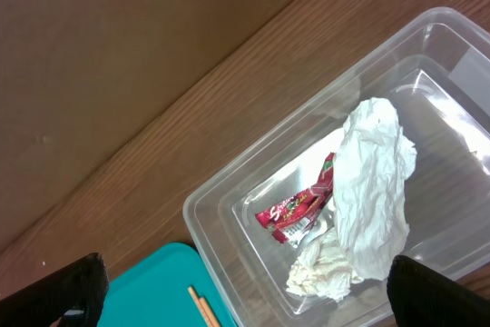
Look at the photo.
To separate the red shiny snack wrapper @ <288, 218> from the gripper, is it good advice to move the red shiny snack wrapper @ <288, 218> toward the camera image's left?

No

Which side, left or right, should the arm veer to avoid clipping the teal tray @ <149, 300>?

Right

